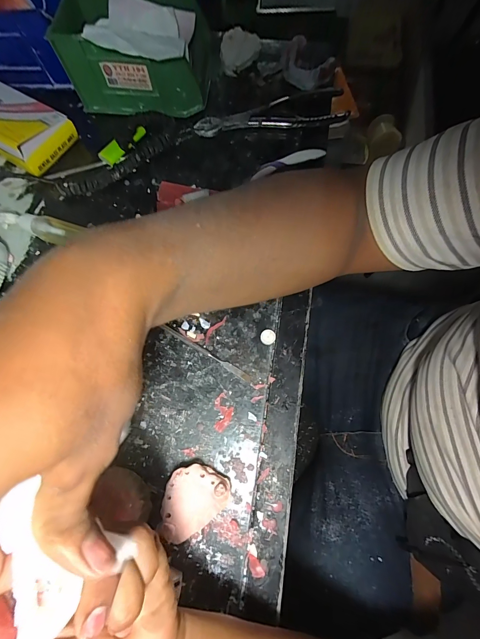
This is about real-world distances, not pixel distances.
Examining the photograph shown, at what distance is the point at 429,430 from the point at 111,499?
322 mm

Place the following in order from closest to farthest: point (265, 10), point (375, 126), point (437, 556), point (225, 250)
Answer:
point (225, 250) → point (437, 556) → point (265, 10) → point (375, 126)

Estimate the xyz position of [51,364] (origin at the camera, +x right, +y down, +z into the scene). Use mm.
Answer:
(-64, 16, 103)

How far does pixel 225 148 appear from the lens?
0.41 meters

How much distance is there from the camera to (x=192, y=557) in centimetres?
26.0

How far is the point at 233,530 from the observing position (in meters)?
0.27

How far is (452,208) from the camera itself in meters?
0.22

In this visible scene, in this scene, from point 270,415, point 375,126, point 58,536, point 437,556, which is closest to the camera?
point 58,536

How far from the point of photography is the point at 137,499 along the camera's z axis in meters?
0.25

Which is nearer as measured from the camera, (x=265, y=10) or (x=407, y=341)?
(x=407, y=341)

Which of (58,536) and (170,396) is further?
(170,396)

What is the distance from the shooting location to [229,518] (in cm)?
27.0

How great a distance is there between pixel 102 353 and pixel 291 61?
0.47 metres

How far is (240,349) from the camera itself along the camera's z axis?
32.5 cm

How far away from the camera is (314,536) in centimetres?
43.2

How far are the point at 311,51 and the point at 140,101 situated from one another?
247 mm

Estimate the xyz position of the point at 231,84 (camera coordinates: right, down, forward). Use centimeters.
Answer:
(-1.1, -30.6, 42.9)

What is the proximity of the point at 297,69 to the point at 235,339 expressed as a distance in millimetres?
353

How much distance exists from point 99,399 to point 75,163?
1.364 ft

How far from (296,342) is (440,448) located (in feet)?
0.61

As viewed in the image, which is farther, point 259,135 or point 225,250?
point 259,135

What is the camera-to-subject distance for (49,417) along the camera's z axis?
9.8 centimetres

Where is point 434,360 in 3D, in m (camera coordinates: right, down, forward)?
(0.224, 0.051, 0.348)
